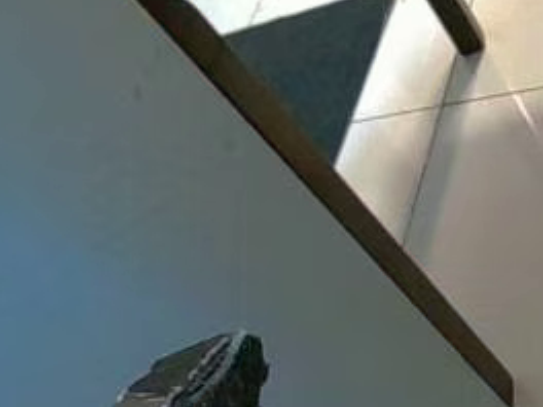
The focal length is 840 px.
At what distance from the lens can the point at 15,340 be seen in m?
0.344

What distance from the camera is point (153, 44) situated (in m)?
0.433

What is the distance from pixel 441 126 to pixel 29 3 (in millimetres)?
871

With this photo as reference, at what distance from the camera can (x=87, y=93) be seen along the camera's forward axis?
1.296 feet

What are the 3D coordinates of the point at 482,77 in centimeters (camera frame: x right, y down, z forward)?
(30.8, -18.5, 118.8)

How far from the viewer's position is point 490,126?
3.656 feet

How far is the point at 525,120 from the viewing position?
3.547 ft

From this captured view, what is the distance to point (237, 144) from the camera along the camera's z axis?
47.2cm

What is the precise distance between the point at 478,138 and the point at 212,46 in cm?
65.3

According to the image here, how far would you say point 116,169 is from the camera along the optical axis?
0.401 meters

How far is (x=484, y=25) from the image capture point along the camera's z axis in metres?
1.259

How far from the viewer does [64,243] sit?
0.370 metres

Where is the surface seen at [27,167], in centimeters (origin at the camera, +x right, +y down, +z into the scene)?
(-10.3, -1.5, 36.4)

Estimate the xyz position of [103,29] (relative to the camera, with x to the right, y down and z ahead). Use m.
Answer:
(-0.080, -0.084, 0.409)
